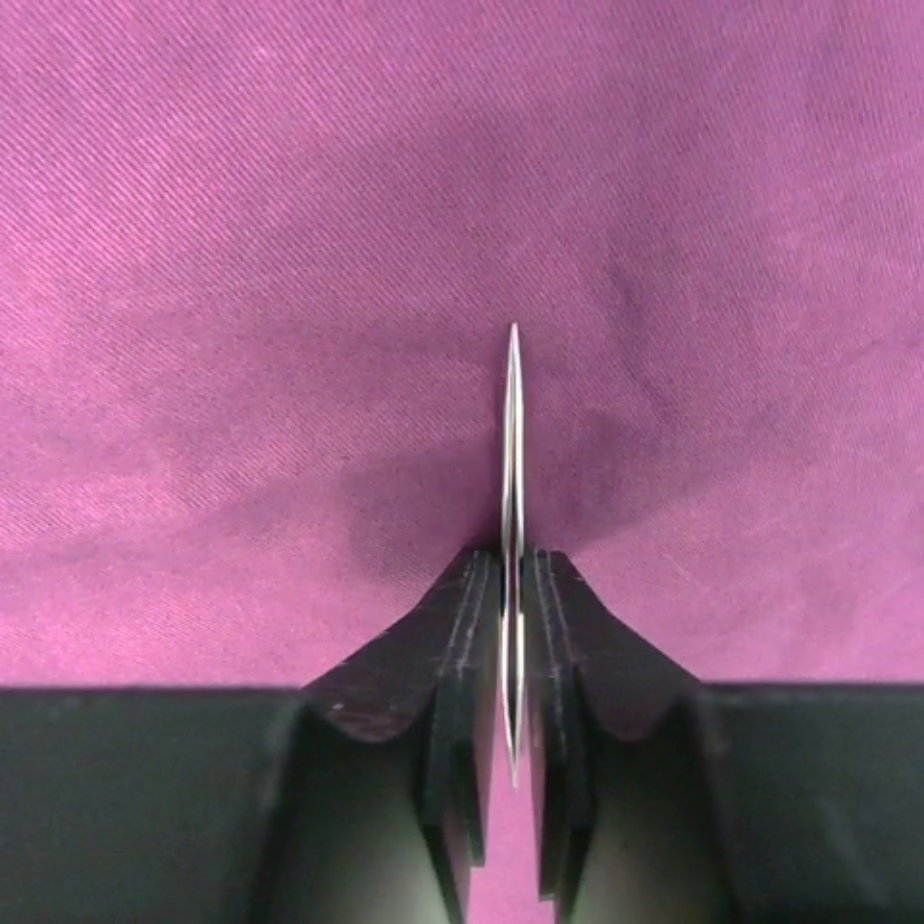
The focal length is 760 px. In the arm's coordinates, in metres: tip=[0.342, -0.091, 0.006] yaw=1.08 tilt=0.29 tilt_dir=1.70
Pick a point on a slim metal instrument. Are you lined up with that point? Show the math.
Slim metal instrument: pixel (513, 424)
Where the gripper would land: (497, 554)
Error right in the picture ≈ 0.003 m
Error up in the picture ≈ 0.033 m
Picture right, in the arm's axes = (cos(yaw), sin(yaw)) = (cos(1.08), sin(1.08)) = (0.471, 0.882)
Picture up, in the arm's axes = (-sin(yaw), cos(yaw)) = (-0.882, 0.471)
Move = error right · picture right + error up · picture up = 0.003 · (0.471, 0.882) + 0.033 · (-0.882, 0.471) = (-0.028, 0.018) m
Goal = tip + move = (0.342, -0.091) + (-0.028, 0.018) = (0.314, -0.073) m
Length of the move = √((-0.028)² + 0.018²) = 0.033 m
Lined up (within 0.02 m)? 0.033 ≥ 0.02, so no
